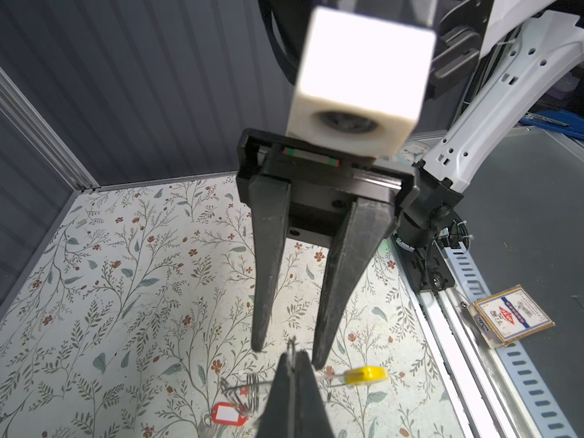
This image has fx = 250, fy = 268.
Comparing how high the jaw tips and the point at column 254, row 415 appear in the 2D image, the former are higher.
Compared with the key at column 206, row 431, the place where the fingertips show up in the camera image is higher.
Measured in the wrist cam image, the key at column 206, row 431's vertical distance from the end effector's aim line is 28.4 centimetres down.
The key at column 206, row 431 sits 32.6 centimetres from the camera.
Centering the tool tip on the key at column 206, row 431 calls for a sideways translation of 11.0 centimetres to the left.
